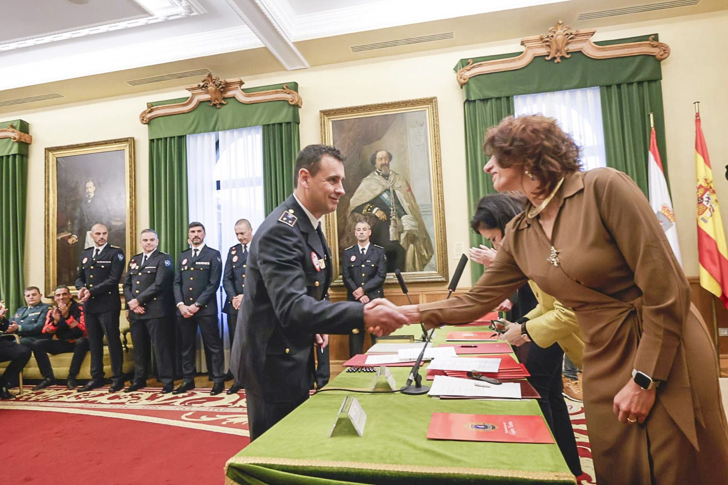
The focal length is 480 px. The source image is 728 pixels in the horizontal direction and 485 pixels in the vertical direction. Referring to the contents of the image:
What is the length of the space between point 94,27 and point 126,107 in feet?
4.60

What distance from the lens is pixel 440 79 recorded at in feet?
19.4

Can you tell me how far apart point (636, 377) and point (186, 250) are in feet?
18.0

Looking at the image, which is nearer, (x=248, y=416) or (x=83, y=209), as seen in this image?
(x=248, y=416)

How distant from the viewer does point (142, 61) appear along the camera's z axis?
6.09 meters

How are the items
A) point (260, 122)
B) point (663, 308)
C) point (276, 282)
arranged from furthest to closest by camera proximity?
point (260, 122) > point (276, 282) > point (663, 308)

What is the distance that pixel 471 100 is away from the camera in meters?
5.68

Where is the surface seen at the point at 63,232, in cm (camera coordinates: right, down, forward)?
(-425, -14, 684)

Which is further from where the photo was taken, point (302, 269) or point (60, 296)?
point (60, 296)

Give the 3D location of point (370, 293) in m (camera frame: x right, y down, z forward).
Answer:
(0.07, 0.59, 5.57)

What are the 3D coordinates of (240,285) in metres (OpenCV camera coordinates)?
(-1.44, 0.51, 5.66)

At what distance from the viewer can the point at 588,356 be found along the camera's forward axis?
55.2 inches

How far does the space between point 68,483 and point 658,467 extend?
3.07 metres

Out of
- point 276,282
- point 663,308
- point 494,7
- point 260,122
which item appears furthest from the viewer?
point 260,122

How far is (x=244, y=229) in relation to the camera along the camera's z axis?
571cm

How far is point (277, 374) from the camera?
1691 mm

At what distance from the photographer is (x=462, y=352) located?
227cm

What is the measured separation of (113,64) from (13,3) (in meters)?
1.26

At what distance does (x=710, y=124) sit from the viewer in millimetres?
5336

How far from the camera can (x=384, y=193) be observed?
5906 mm

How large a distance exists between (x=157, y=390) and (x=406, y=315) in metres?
4.51

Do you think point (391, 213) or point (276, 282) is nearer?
point (276, 282)

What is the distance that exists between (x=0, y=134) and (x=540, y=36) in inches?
296
